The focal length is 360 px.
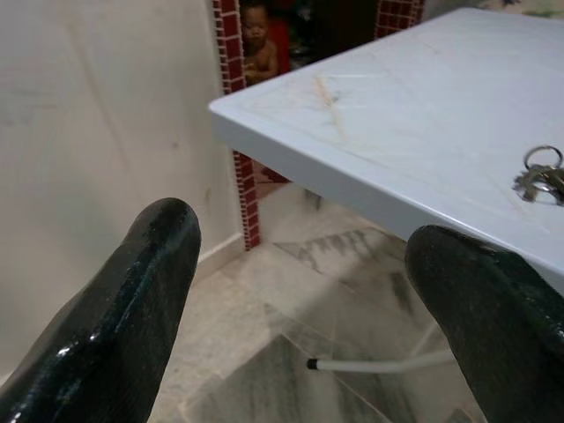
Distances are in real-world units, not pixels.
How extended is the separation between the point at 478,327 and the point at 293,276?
1.07 metres

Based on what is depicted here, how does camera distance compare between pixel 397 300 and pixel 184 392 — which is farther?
pixel 397 300

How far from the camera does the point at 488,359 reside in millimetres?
72

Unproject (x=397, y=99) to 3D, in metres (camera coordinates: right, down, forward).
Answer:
(0.140, -0.139, 0.445)

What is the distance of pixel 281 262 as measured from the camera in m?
1.18

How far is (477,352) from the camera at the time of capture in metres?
0.07

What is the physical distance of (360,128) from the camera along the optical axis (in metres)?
0.39

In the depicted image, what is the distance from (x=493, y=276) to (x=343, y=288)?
1.04 m

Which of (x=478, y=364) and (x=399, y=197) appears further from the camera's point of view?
(x=399, y=197)

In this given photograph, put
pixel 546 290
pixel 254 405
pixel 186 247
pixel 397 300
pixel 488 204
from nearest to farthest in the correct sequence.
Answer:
1. pixel 546 290
2. pixel 186 247
3. pixel 488 204
4. pixel 254 405
5. pixel 397 300

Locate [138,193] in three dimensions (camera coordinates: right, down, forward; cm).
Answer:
(-34.9, -4.1, 86.3)

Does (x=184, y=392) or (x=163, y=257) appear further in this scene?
(x=184, y=392)

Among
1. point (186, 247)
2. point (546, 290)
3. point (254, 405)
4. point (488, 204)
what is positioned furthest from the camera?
point (254, 405)

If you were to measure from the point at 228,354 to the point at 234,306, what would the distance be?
149 millimetres

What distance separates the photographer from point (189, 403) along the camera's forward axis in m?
0.85

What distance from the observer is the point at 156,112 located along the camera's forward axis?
81.9cm

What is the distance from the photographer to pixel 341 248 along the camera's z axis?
3.980ft

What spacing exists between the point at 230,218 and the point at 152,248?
3.452 feet

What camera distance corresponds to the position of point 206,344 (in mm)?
963

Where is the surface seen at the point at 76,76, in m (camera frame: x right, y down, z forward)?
(-0.397, -0.257, 0.684)

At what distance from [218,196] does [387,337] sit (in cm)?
60.5

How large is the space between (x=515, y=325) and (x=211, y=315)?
103.3 centimetres

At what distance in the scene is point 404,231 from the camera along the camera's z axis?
0.995 ft
